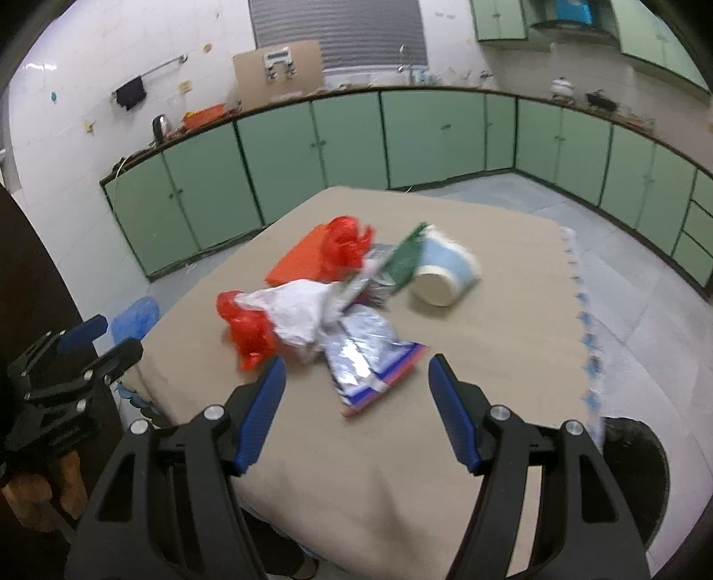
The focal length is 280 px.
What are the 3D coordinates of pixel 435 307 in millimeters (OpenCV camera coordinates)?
(88, 16, 307)

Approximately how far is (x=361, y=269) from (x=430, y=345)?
0.110 metres

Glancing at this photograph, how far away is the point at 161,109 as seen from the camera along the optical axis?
1138 mm

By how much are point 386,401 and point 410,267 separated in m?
0.173

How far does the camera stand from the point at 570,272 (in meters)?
0.307

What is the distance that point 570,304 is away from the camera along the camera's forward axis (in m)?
0.269

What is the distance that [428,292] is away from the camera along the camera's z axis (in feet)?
0.980

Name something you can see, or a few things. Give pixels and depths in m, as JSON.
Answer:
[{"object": "tipped paper cup", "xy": [445, 272], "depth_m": 0.278}, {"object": "silver-blue foil wrapper", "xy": [367, 357], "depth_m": 0.254}]

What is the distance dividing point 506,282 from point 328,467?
29.4cm

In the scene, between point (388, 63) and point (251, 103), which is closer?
point (251, 103)

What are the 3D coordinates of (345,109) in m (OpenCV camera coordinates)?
(-0.082, -1.081, 1.349)

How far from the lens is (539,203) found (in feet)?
5.240

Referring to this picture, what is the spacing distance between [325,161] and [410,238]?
140.5 centimetres

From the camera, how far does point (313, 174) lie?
60.55 inches

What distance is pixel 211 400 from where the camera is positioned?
24.3cm

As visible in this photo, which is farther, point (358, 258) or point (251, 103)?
point (251, 103)

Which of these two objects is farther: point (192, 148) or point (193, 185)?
point (193, 185)

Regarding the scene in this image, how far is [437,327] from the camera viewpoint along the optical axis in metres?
0.285
